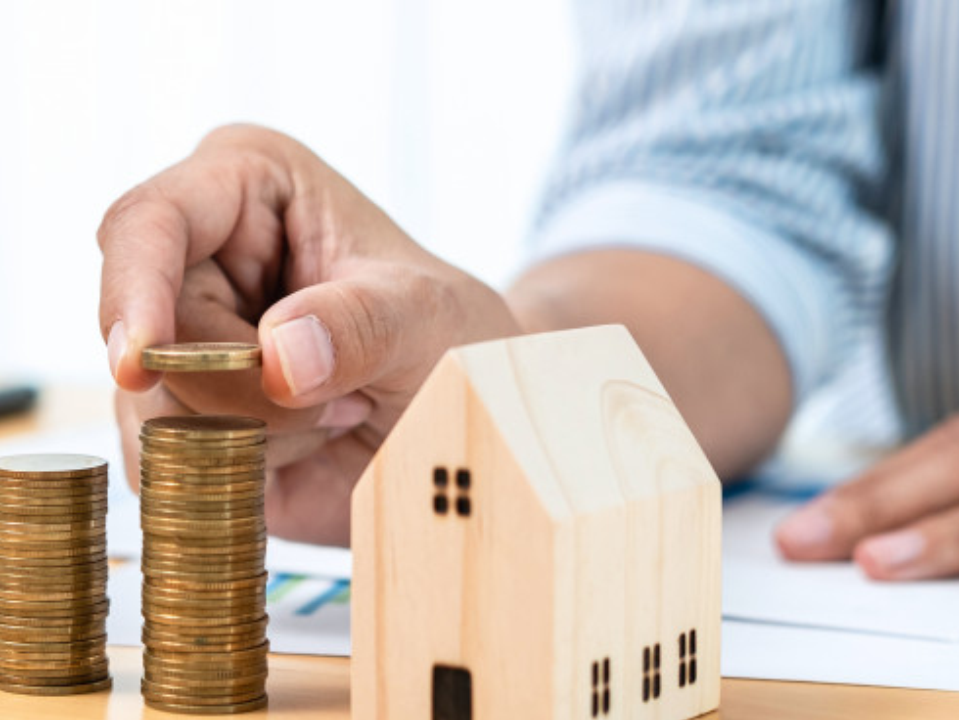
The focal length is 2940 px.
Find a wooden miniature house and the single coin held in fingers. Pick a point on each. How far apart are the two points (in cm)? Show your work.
Wooden miniature house: at (539, 556), depth: about 52.7 cm
Single coin held in fingers: at (204, 357), depth: about 56.1 cm
Gap in the image plane: about 7.1 cm
Depth gap = 56.1 - 52.7 = 3.4 cm
Distance = sqrt(gap in the image plane^2 + depth gap^2) = sqrt(7.1^2 + 3.4^2) = 7.9 cm
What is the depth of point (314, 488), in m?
0.675
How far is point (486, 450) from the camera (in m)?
0.531
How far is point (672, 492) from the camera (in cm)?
55.1
